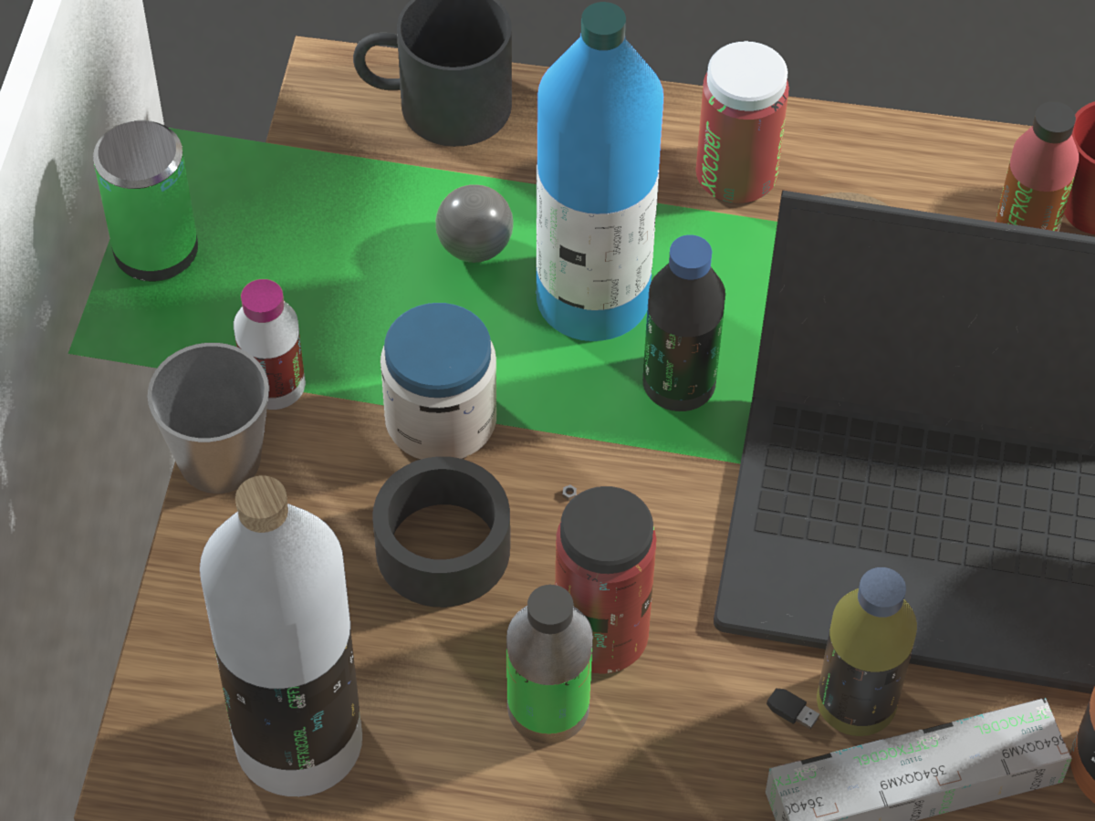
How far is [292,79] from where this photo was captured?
6.938 ft

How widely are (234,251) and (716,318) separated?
0.405m

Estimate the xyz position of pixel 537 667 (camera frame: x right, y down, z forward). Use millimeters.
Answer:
(-7, 169, 1691)

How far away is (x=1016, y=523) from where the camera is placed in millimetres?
1863

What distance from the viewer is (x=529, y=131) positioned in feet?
6.842

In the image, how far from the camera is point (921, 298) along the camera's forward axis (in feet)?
6.041

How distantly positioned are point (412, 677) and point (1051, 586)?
0.459 metres

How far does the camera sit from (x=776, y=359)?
74.76 inches

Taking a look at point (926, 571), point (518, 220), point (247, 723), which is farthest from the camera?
point (518, 220)

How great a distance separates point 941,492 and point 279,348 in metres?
0.493

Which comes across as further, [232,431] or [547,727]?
[232,431]

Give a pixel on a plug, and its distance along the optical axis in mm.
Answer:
(791, 708), 1781 mm

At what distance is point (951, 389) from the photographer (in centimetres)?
188.8

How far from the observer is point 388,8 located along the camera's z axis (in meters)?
3.136

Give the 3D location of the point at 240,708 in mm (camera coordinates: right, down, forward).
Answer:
(-199, 193, 1665)

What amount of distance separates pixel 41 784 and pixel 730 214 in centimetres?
75.0

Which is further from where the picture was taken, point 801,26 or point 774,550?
point 801,26

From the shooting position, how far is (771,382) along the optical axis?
191.3cm
